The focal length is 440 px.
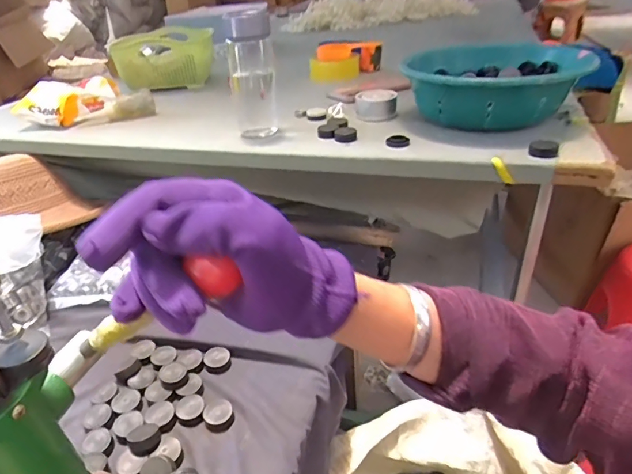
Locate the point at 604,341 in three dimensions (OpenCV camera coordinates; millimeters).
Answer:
(190, 70, 303)

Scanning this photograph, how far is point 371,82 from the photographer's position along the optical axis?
3.494 feet

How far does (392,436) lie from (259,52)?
0.611 m

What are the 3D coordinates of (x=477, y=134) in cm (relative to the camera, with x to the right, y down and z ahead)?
(23.1, -14.7, 66.5)

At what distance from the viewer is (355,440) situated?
654 mm

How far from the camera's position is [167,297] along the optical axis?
0.218 m

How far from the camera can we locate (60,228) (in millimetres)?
735

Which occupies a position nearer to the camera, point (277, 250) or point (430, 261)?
point (277, 250)

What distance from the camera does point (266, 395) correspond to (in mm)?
508

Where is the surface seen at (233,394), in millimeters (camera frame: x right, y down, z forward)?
(-96, 183, 502)

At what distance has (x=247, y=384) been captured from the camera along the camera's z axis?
0.515m

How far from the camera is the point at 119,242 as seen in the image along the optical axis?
0.207 meters

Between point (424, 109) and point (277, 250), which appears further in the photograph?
point (424, 109)

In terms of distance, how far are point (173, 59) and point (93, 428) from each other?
0.823 m

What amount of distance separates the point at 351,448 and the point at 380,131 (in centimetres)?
48.0

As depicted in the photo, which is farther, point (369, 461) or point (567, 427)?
point (369, 461)

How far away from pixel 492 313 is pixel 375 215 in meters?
0.519

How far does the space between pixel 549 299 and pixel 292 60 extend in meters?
1.166

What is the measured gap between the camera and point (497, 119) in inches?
24.80

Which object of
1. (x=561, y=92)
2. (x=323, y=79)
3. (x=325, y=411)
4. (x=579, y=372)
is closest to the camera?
(x=579, y=372)

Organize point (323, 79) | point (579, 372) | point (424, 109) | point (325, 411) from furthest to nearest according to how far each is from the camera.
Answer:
point (323, 79)
point (424, 109)
point (325, 411)
point (579, 372)

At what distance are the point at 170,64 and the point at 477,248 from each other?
3.379 ft

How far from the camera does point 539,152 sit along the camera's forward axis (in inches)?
22.41
